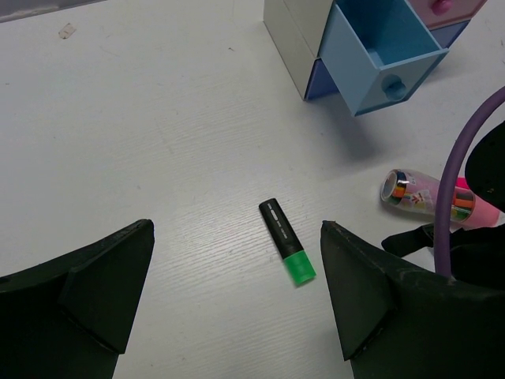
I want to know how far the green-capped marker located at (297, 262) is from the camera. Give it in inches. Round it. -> 14 in
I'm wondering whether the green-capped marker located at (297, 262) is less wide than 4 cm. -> yes
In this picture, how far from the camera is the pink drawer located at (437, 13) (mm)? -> 364 mm
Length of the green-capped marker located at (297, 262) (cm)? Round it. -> 10 cm
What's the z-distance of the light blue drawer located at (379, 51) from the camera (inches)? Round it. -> 15 in
